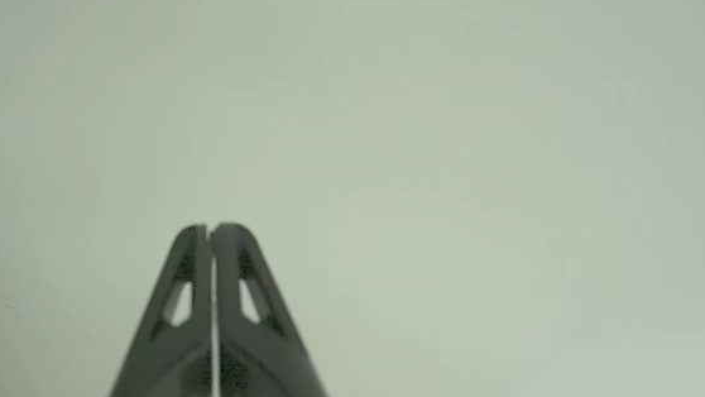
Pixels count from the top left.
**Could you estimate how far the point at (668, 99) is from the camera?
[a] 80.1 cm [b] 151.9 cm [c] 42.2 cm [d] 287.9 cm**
[a]

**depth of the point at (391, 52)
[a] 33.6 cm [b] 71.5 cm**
[b]

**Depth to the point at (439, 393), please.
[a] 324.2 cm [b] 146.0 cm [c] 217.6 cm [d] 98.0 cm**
[d]

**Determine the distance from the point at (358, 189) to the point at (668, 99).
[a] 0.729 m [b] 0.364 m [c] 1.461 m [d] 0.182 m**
[b]

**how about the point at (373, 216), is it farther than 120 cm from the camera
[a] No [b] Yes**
[a]

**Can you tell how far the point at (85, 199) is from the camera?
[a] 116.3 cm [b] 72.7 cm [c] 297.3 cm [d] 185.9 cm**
[b]

